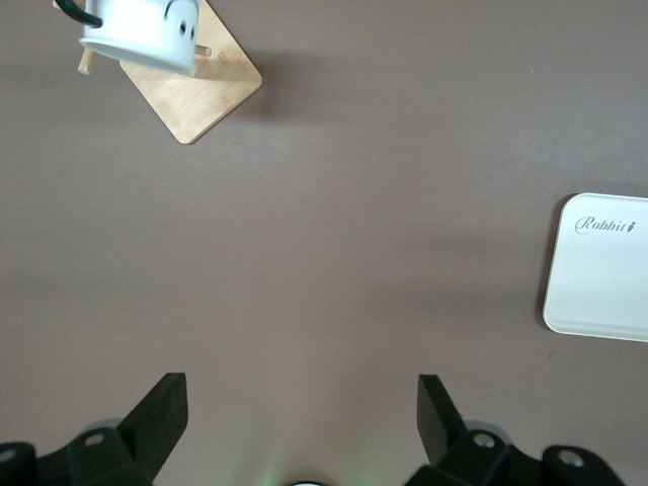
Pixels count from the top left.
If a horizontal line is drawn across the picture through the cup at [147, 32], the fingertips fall below it.
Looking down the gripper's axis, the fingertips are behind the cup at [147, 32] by 6 inches.
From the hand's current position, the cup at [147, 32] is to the left.
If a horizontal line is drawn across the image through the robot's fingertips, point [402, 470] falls below it.
